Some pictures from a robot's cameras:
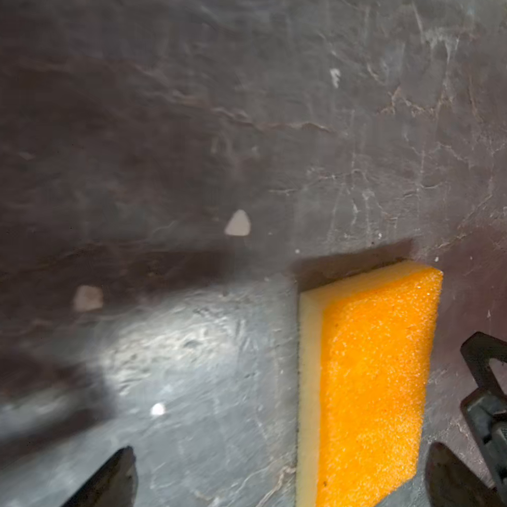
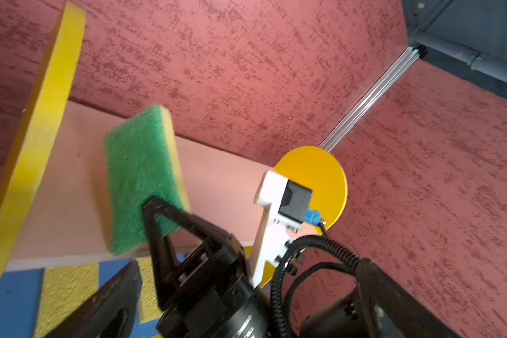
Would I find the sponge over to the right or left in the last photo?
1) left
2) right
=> 1
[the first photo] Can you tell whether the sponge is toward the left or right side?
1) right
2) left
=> 1
